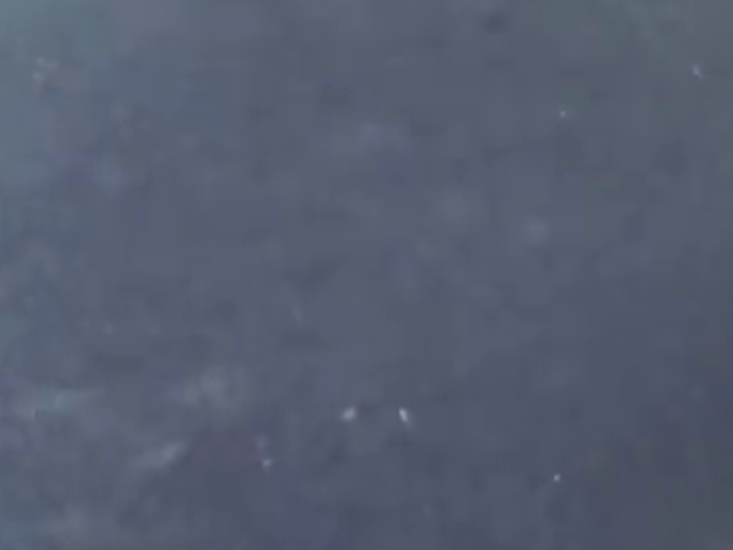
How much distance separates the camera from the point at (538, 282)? 46.7 cm.
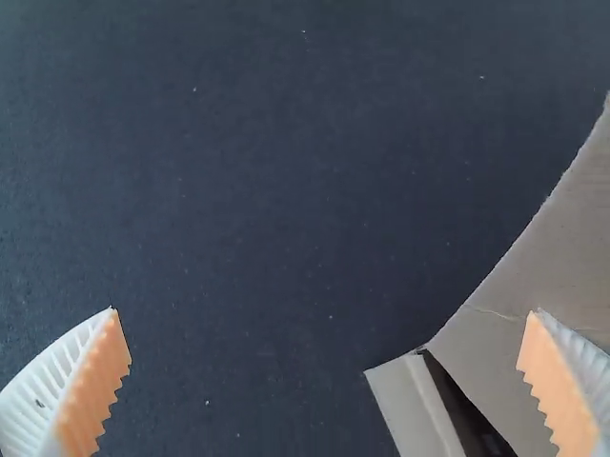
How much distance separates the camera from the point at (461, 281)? 27.8 cm.
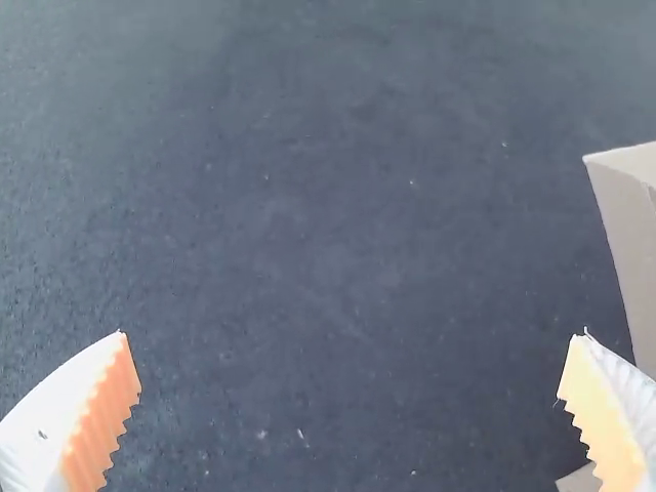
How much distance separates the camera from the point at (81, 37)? 42.2 cm.
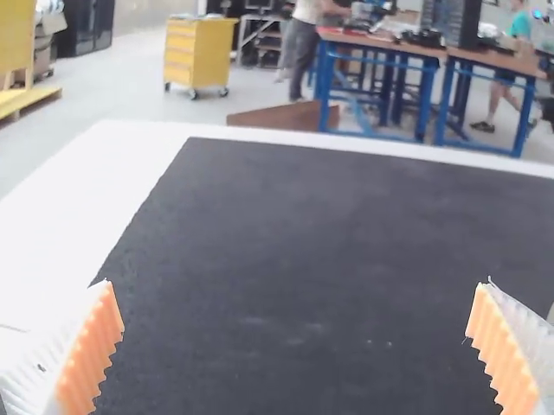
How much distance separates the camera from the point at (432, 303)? 50.0 cm.
